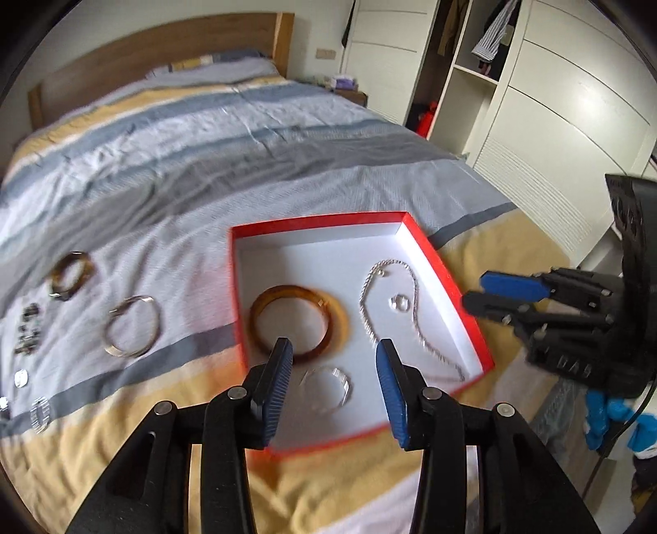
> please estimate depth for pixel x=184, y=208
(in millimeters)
Depth: 295 mm.
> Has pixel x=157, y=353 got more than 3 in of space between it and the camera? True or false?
True
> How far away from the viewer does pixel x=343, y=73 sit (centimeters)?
Depth: 151 cm.
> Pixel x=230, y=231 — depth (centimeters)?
Its depth is about 23 cm.
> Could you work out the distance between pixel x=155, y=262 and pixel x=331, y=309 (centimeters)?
Somewhere around 21 cm.
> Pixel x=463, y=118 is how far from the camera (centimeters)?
Pixel x=463, y=118 sits about 127 cm away.
